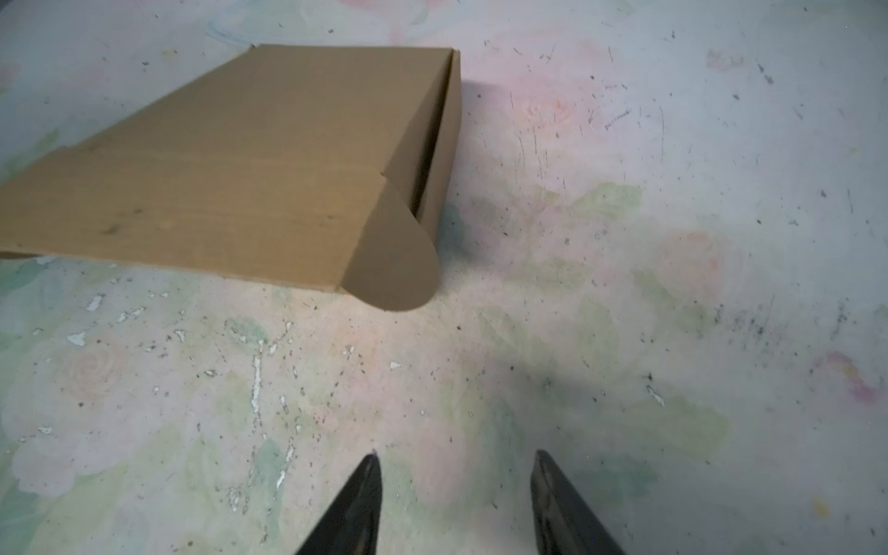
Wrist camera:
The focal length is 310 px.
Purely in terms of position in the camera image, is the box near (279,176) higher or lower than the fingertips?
Higher

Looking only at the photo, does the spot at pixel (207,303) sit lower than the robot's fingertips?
No

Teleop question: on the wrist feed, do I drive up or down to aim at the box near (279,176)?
Up

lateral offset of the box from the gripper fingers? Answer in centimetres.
6.2 centimeters left

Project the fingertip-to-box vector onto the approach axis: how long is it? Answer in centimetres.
Approximately 5.9 centimeters

